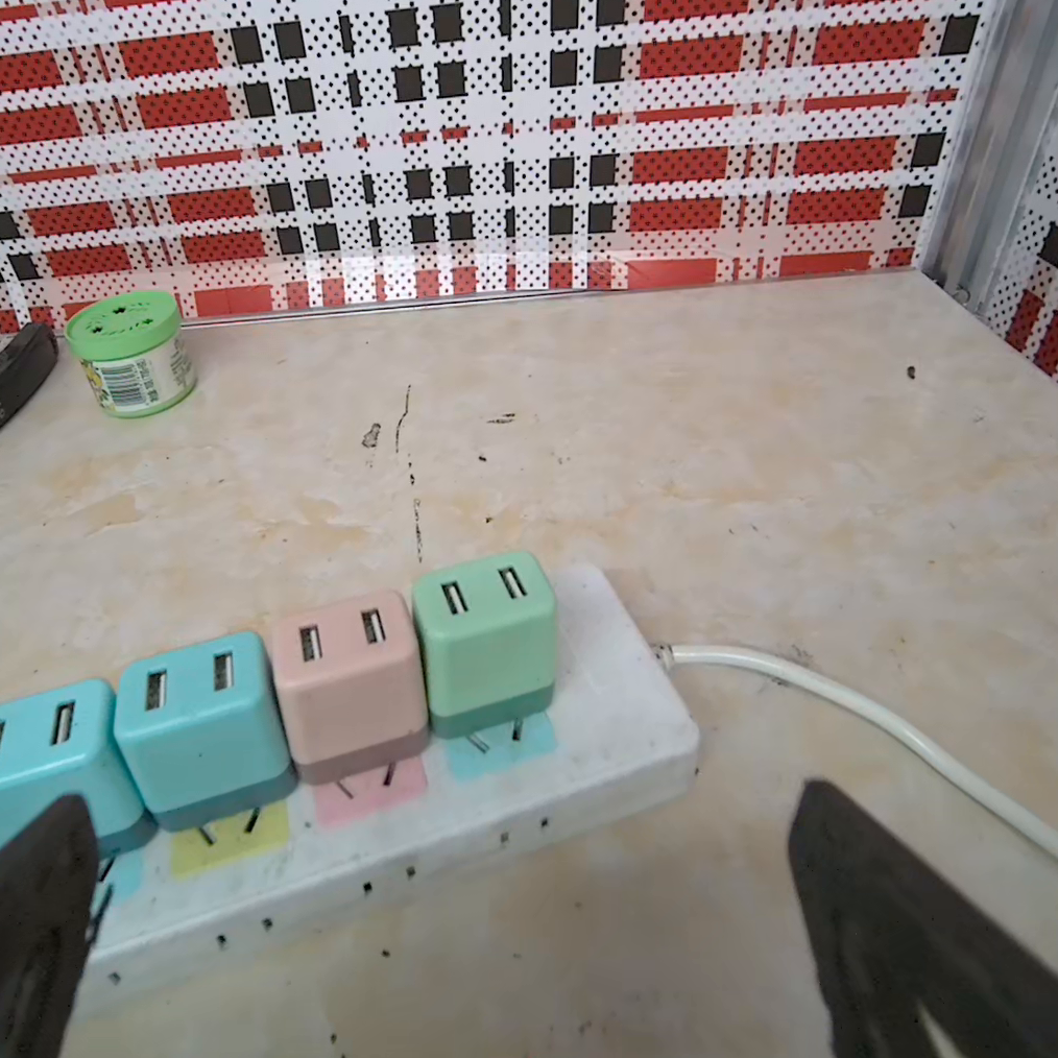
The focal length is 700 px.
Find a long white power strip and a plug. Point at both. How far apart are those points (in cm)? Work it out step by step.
Long white power strip: pixel (515, 787), depth ≈ 20.8 cm
Plug: pixel (202, 740), depth ≈ 18.7 cm
Gap across the image ≈ 8.9 cm
Depth gap = 20.8 − 18.7 = 2.1 cm
Distance = √(gap across the image² + depth gap²) = √(8.9² + 2.1²) = 9.1 cm
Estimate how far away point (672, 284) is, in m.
0.56
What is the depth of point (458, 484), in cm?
36.4
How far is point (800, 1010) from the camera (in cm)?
18.5
